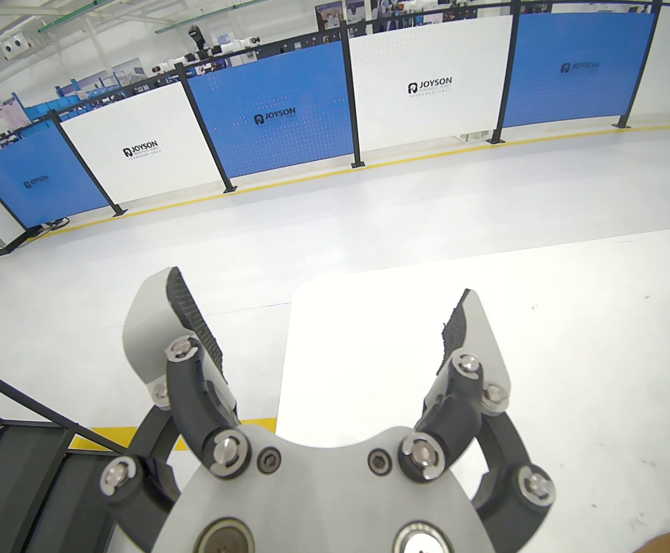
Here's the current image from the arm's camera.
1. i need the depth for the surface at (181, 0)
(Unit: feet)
11.7 feet
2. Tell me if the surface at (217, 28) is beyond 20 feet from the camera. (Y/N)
N
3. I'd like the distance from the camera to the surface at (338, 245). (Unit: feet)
6.0 feet
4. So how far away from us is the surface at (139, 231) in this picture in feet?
8.1 feet
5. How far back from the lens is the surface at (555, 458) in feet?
0.8 feet
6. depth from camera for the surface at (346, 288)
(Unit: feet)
1.6 feet
